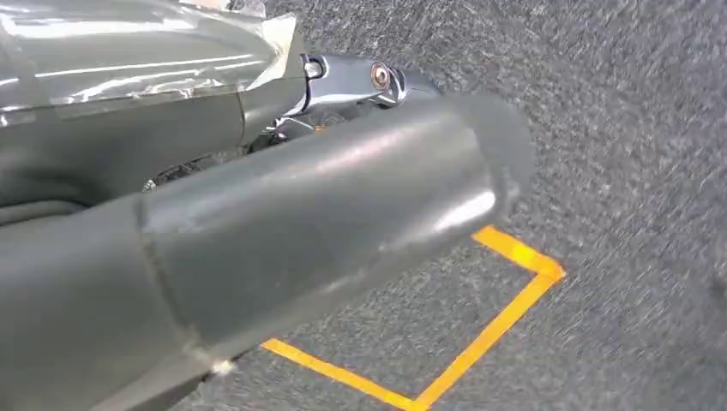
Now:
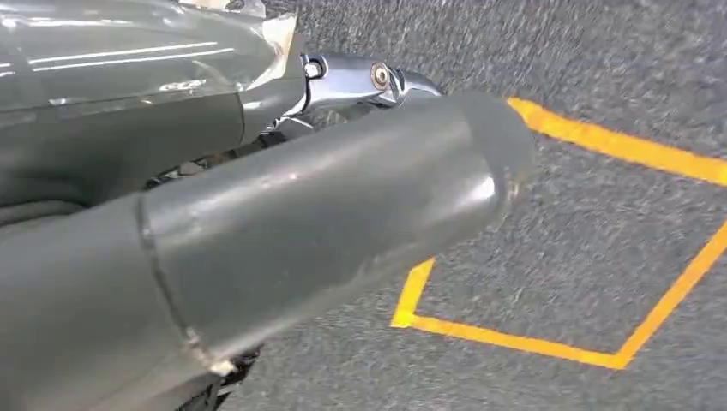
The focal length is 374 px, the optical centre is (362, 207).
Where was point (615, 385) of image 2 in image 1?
out of view
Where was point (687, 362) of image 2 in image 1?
out of view
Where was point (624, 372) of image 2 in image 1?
out of view
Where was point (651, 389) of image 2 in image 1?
out of view
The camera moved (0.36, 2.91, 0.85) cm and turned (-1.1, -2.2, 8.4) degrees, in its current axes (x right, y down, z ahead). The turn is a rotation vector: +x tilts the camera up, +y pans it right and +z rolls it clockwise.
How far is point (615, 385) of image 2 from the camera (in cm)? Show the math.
In image 1: out of view, so can't triangulate
Depth ≈ 88.2 cm
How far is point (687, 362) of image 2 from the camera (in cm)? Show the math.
In image 1: out of view, so can't triangulate
Depth ≈ 83.9 cm
